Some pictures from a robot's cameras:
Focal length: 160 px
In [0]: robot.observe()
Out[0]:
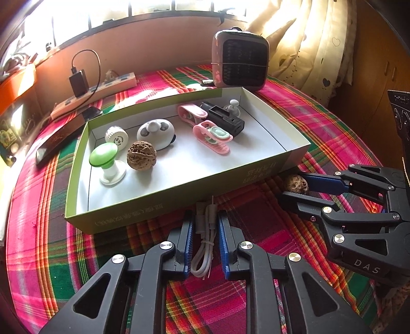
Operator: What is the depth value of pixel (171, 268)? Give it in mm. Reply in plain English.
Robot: From the lens, pixel (171, 268) is about 66 millimetres away.
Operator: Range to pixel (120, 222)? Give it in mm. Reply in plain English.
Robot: Pixel (120, 222) appears at a camera distance of 111 millimetres.
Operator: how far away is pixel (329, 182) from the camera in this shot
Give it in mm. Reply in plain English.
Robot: Pixel (329, 182) has a depth from the camera of 115 millimetres.
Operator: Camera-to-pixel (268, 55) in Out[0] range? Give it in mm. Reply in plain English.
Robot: The estimated depth of pixel (268, 55) in Out[0] from the camera is 231 millimetres.
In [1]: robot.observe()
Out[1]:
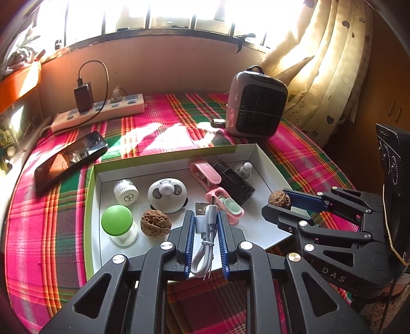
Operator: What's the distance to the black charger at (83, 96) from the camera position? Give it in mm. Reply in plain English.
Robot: The camera sees the black charger at (83, 96) at a depth of 250 millimetres.
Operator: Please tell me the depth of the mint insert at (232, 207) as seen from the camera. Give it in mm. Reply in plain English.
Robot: In this image, the depth of the mint insert at (232, 207) is roughly 170 millimetres.
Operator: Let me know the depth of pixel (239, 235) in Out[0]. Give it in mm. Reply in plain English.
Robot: Along the camera's viewing axis, pixel (239, 235) in Out[0] is 91 millimetres out.
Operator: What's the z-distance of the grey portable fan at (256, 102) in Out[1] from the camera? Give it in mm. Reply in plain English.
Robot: Relative to the camera, the grey portable fan at (256, 102) in Out[1] sits at a depth of 253 millimetres.
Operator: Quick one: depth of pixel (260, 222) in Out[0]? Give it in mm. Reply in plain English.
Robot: The camera is separated from pixel (260, 222) in Out[0] by 128 millimetres.
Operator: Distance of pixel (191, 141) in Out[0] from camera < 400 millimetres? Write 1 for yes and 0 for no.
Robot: 1
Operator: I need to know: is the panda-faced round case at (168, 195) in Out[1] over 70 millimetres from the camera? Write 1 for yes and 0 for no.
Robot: 1
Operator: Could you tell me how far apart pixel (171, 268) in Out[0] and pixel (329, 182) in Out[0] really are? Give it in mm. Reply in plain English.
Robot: Straight-line distance, pixel (171, 268) in Out[0] to pixel (329, 182) in Out[0]: 148 millimetres.
